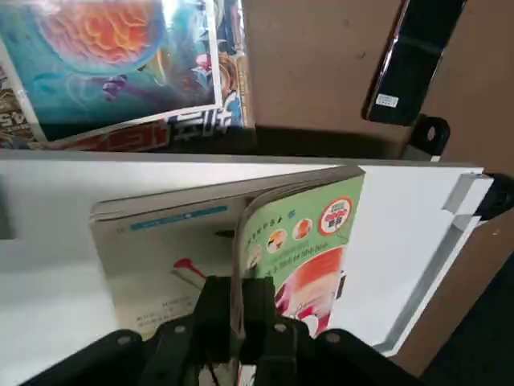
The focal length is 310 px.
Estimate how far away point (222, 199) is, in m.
0.170
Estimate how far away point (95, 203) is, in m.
0.153
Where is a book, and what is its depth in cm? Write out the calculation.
Location: (279, 227)
Edge pixels: (106, 283), (345, 248)
Size in pixels = sqrt((345 - 106)^2 + (283 - 248)^2) = 242 px
Real size: about 15.8 cm
Depth = focal length * real size / size in pixels = 310 * 15.8 / 242 = 20.2 cm
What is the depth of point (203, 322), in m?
0.108
